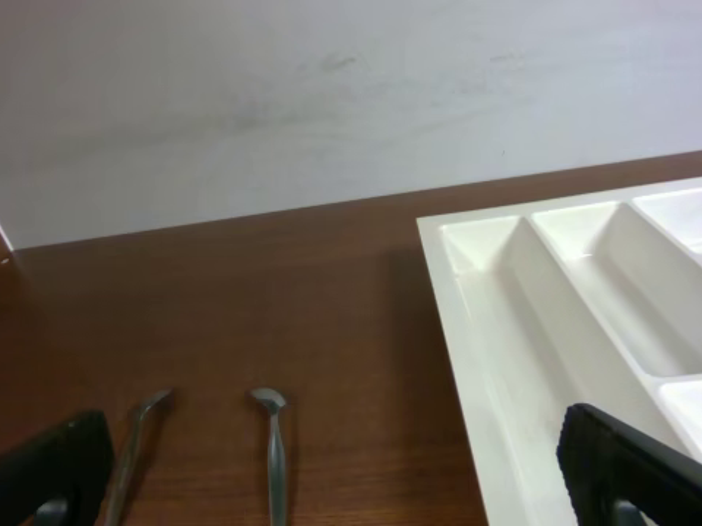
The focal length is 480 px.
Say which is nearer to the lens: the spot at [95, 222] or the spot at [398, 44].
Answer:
the spot at [398, 44]
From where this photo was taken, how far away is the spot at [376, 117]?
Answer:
567 millimeters
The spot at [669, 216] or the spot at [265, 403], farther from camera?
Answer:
the spot at [669, 216]
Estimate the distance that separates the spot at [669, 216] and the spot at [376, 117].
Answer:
318 millimeters
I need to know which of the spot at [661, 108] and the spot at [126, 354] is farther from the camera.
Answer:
the spot at [661, 108]
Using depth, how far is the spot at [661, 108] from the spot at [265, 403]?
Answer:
551 millimeters
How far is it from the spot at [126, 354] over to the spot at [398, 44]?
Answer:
425 millimeters
